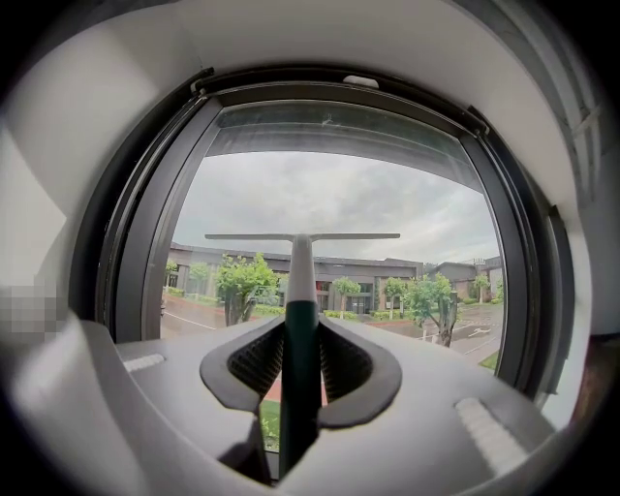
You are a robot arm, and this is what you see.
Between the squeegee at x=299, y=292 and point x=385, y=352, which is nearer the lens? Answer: Point x=385, y=352
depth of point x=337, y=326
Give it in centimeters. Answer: 8 centimeters
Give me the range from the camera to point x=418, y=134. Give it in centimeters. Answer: 29 centimeters
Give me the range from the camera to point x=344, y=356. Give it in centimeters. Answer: 7 centimeters
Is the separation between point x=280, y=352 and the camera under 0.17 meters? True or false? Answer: True
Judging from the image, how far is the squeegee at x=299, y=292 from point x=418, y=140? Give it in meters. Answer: 0.48 meters
